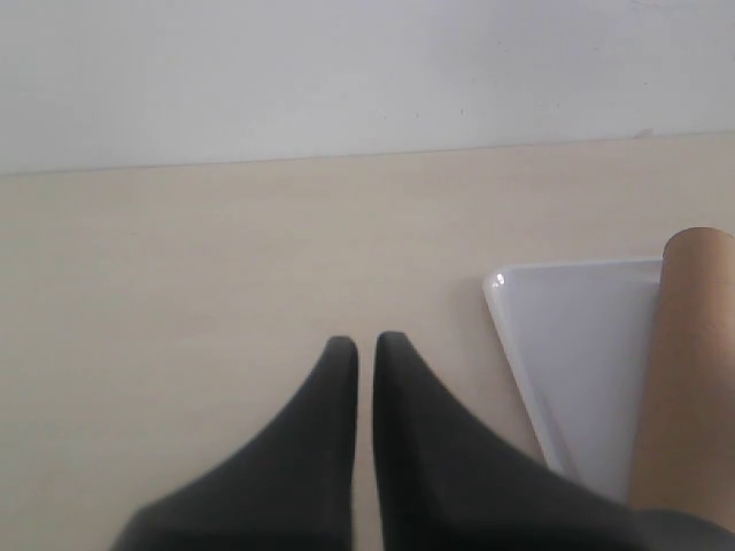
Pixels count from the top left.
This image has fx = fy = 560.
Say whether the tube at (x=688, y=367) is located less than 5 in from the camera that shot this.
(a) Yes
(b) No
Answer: b
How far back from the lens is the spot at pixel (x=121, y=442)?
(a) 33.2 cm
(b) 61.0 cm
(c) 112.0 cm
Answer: a
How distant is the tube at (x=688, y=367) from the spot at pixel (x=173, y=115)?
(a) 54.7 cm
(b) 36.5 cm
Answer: a
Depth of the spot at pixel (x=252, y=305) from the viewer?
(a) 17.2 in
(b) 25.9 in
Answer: a
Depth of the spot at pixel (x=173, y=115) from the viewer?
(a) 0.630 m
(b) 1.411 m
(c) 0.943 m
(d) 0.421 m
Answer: a
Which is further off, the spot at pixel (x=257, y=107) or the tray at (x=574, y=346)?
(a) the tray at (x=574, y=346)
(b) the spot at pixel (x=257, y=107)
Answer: b
